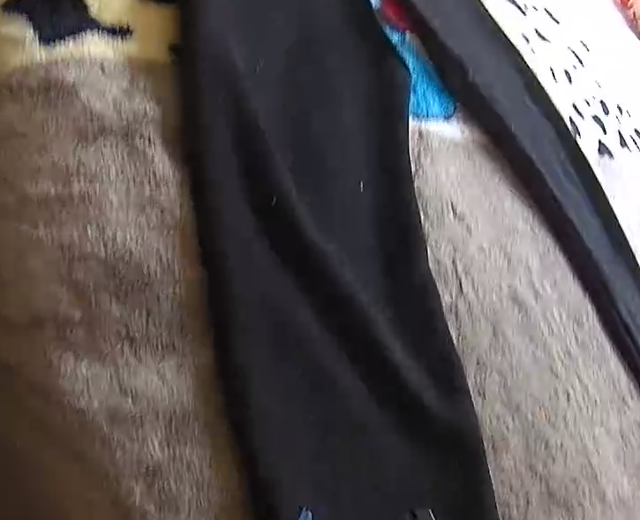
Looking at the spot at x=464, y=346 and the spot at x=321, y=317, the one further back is the spot at x=464, y=346.
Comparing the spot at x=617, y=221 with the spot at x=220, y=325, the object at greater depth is the spot at x=617, y=221.
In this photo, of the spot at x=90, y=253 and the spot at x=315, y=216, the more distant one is the spot at x=315, y=216.
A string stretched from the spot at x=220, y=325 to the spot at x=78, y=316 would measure four centimetres.
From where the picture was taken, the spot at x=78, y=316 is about eighteen centimetres away.
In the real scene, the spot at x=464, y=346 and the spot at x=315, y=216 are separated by eight centimetres, point to point.
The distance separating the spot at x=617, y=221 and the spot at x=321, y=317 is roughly thirty centimetres.
